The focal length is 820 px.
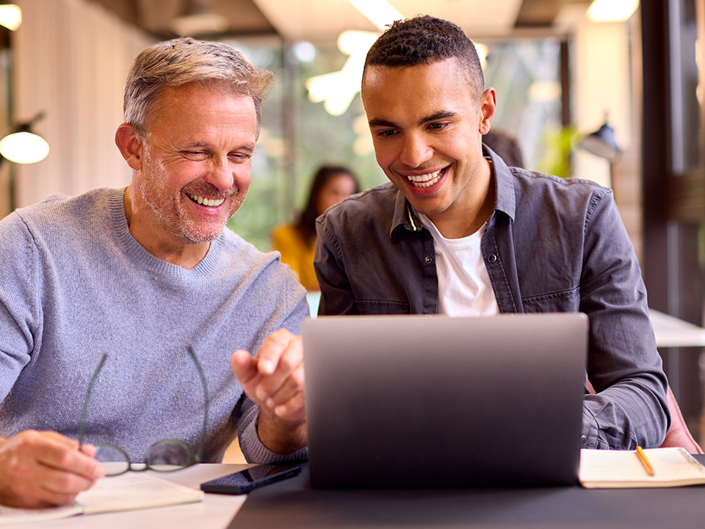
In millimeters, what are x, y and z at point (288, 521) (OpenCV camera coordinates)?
(-78, 317, 1011)

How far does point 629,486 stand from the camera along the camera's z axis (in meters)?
1.11

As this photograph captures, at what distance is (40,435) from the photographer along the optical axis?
1038 millimetres

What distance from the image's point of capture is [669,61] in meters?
4.65

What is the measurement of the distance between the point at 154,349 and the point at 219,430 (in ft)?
0.66

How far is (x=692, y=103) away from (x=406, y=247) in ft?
10.1

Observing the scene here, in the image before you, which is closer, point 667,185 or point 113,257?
point 113,257

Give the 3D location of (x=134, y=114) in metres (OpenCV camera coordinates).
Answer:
(-0.45, -0.31, 1.67)

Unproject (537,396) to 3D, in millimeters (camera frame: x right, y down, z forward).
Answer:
(233, 166, 1038)

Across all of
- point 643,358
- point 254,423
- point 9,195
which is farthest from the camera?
point 9,195

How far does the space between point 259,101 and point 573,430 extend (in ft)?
3.20

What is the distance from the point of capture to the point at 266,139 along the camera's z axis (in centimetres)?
821

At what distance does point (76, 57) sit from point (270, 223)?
95.6 inches

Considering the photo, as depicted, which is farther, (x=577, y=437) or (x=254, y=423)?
(x=254, y=423)

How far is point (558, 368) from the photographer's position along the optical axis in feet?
3.38

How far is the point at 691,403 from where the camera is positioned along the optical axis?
455 cm

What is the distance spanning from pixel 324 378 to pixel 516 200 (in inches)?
36.0

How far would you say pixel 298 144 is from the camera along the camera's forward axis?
8.22m

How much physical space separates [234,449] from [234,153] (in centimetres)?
70

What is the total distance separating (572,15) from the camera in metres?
7.55

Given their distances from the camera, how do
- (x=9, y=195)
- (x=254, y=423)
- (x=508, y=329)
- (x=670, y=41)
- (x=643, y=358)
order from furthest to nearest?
1. (x=9, y=195)
2. (x=670, y=41)
3. (x=643, y=358)
4. (x=254, y=423)
5. (x=508, y=329)

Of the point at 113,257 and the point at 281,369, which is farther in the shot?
the point at 113,257

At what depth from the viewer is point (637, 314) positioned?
1683mm
